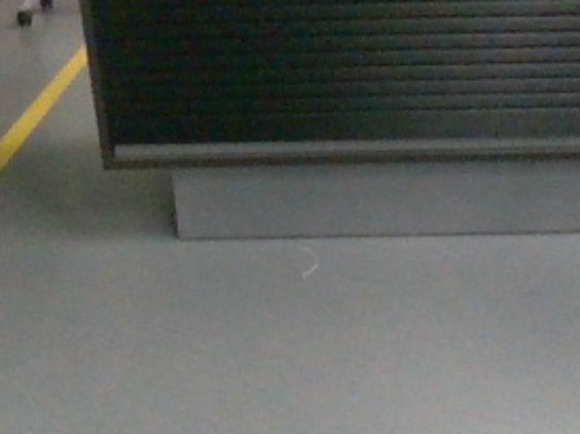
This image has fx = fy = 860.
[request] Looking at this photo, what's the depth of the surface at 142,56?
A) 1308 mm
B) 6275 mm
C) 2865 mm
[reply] A) 1308 mm
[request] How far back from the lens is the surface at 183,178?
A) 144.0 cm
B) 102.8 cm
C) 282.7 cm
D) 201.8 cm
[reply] A) 144.0 cm
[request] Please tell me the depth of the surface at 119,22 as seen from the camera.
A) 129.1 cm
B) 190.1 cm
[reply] A) 129.1 cm
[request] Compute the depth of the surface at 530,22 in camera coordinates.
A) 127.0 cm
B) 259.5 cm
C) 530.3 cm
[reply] A) 127.0 cm
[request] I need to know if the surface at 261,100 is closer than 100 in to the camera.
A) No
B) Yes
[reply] B) Yes
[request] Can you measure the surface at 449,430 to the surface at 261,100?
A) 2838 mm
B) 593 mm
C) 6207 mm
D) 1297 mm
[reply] B) 593 mm
